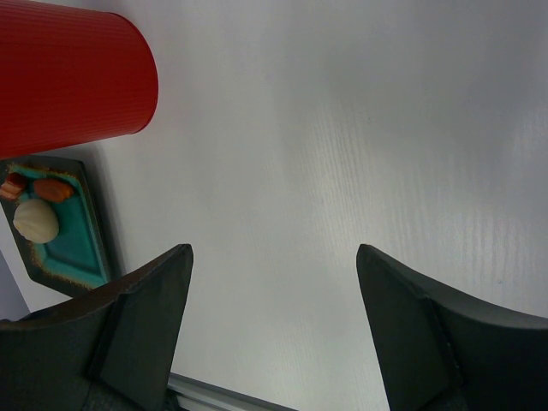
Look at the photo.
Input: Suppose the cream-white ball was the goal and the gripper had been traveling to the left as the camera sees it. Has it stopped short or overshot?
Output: stopped short
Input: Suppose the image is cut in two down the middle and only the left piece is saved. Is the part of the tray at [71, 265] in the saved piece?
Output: yes
